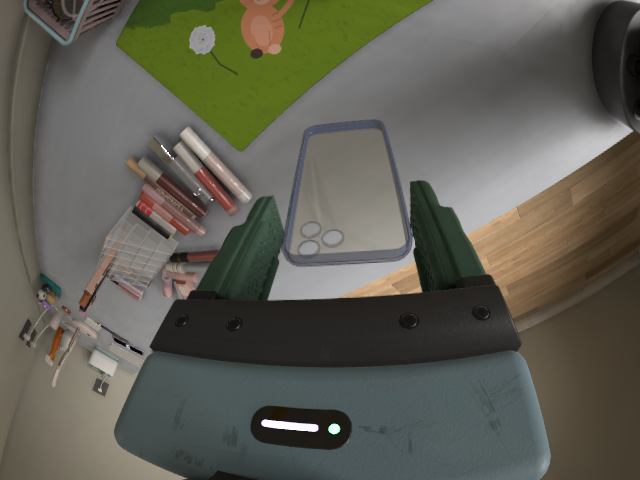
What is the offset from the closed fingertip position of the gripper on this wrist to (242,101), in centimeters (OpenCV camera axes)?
(-8.9, -11.9, 8.9)

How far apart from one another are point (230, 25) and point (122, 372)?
185.9 cm

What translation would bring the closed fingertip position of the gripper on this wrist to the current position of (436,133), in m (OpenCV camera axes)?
(0.105, -0.091, 0.097)

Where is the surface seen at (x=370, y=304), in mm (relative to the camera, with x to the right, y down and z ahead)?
(12, 16, 65)

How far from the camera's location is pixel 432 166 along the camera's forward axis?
0.904 ft

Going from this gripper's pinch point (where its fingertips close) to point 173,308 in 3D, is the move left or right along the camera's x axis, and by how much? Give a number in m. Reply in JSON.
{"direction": "left", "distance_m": 0.058}

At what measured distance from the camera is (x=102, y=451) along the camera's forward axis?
889mm

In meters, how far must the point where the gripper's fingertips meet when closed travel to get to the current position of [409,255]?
0.249

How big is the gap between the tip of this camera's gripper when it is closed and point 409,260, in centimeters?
25.8

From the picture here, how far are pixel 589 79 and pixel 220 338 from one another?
0.392m

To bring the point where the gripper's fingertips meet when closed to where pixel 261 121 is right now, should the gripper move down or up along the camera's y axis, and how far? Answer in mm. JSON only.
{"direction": "up", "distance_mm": 102}

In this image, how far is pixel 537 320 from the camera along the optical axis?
5.719 feet

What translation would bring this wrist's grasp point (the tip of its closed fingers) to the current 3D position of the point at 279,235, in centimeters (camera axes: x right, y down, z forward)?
(-3.6, 1.4, 0.3)

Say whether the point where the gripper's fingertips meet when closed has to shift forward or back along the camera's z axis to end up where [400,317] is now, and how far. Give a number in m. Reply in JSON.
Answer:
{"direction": "back", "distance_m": 0.092}

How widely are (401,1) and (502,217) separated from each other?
53.28 inches

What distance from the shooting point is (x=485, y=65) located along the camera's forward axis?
191 millimetres

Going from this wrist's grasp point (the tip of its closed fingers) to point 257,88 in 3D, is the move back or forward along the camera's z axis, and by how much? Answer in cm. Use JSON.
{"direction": "forward", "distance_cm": 8.0}

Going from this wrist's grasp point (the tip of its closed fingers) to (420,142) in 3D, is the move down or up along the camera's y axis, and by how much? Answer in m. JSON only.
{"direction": "up", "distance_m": 0.083}

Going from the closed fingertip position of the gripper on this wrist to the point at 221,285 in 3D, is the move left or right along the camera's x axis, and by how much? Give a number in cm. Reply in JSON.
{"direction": "left", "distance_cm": 4.9}

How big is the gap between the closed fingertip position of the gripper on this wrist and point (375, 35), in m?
0.166
